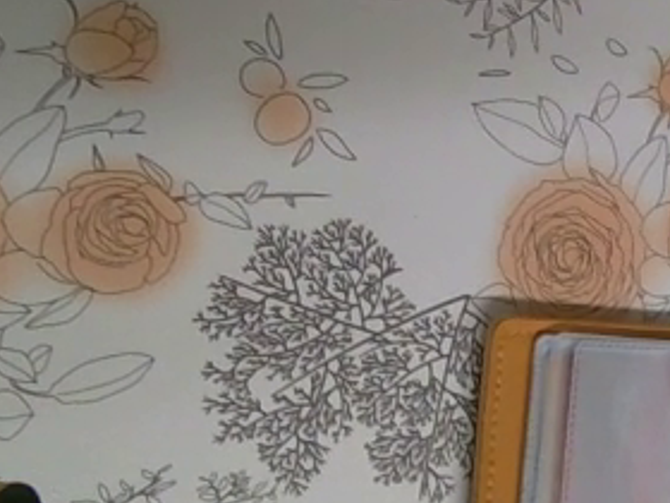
The camera is separated from the point at (283, 326) by 0.213m.
The estimated depth of the point at (209, 329) from the camera is 0.210m.
Measured in 3D, the distance from the point at (654, 46) to the point at (398, 257) is 0.088m.
